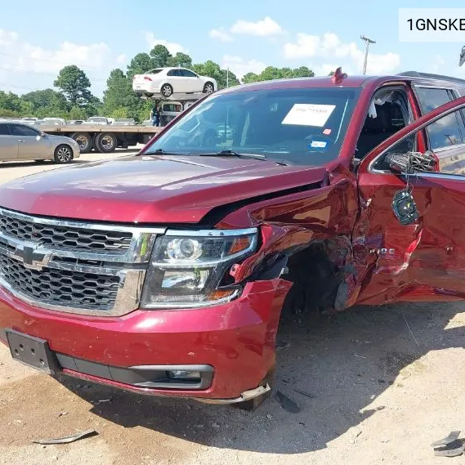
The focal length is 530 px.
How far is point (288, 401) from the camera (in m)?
3.262
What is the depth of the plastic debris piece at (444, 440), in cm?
288.3
